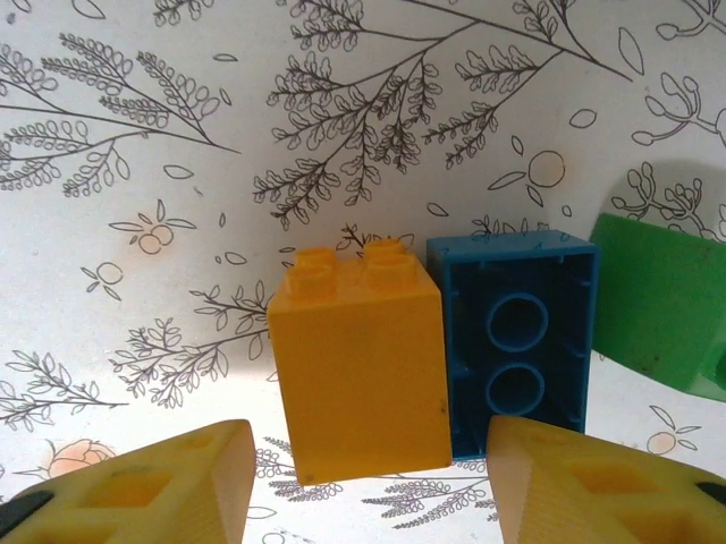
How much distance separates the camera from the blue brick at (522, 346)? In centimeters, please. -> 9.3
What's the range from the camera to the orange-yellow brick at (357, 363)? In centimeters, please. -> 8.2
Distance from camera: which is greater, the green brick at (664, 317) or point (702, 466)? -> point (702, 466)
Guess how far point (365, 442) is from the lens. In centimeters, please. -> 8.6
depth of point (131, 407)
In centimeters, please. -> 11.7
